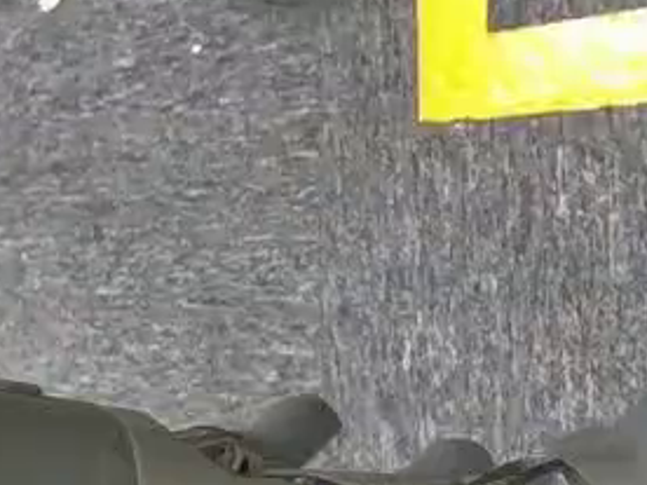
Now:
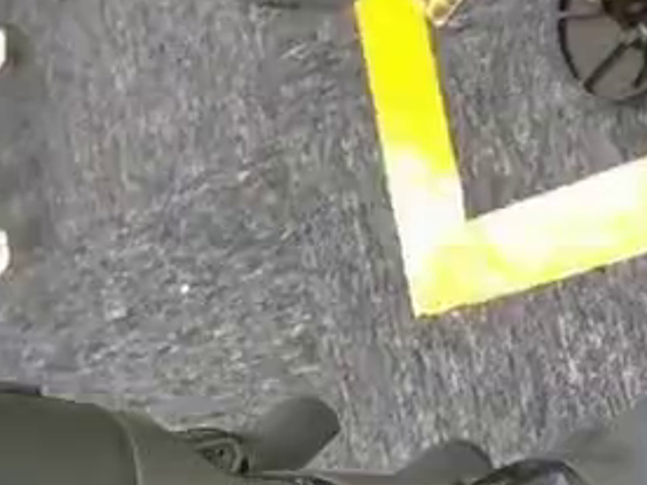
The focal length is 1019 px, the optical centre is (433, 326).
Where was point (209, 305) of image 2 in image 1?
[219, 70]
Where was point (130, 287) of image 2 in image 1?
[142, 36]
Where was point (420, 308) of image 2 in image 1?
[425, 113]
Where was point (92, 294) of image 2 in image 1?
[103, 36]
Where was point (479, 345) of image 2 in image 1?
[476, 162]
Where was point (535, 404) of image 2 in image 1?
[519, 229]
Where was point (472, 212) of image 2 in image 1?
[494, 24]
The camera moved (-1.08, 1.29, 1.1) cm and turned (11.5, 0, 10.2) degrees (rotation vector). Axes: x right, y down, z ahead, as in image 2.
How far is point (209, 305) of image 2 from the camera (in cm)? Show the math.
In image 1: (219, 70)
Lens distortion: small
Without the rotation = (219, 70) rotated by (-11.5, 0, -10.2) degrees = (201, 319)
Disparity in y = 319 - 305 = 14 px
Pixels from centre = 319 - 326 = -7 px
Depth = (focal length * move down - pixels from centre * move ahead) / disparity = (1019 * 1.29 - (-7) * 1.1) / 14 = (1314.51 - (-7.7)) / 14 = 1322.21 / 14 = 94.4 cm
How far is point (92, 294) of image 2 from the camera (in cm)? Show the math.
In image 1: (103, 36)
Lens distortion: small
Without the rotation = (103, 36) rotated by (-11.5, 0, -10.2) degrees = (86, 307)
Disparity in y = 307 - 294 = 13 px
Pixels from centre = 307 - 326 = -19 px
Depth = (focal length * move down - pixels from centre * move ahead) / disparity = (1019 * 1.29 - (-19) * 1.1) / 13 = (1314.51 - (-20.9)) / 13 = 1335.41 / 13 = 102.7 cm
